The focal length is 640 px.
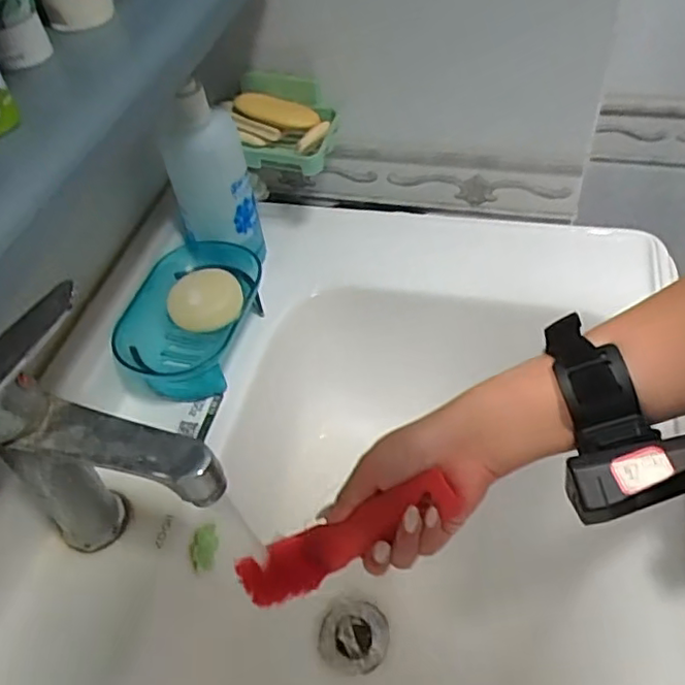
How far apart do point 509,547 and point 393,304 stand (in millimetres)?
238

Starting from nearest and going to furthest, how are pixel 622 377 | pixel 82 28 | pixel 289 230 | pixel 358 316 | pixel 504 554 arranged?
pixel 622 377
pixel 82 28
pixel 504 554
pixel 358 316
pixel 289 230

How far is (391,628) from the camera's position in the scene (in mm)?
552

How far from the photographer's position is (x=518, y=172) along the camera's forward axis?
64.1 cm

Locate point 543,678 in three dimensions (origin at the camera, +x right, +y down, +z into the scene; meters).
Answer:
(0.153, 0.255, 0.490)

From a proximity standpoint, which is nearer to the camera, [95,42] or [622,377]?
[622,377]

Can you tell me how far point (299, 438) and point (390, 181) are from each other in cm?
28.9

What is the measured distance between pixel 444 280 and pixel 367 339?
0.11m

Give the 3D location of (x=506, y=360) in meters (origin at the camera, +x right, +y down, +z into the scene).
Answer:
(0.163, 0.018, 0.644)

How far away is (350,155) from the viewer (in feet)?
2.23

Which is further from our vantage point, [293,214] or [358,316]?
[293,214]

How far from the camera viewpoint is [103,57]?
453 millimetres

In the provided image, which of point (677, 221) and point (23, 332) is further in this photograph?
point (677, 221)

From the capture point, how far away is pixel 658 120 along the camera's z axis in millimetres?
663

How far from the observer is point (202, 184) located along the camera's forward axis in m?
0.57

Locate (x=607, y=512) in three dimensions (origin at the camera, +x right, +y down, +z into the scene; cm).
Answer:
(13.7, 8.8, 33.3)

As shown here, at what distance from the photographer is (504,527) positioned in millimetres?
528

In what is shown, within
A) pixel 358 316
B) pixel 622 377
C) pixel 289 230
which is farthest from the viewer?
pixel 289 230

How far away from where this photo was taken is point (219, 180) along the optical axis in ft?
1.88

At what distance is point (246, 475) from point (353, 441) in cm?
11.4

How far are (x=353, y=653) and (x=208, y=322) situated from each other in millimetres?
309

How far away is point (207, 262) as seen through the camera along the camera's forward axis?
611 mm

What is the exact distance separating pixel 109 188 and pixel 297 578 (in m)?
0.32
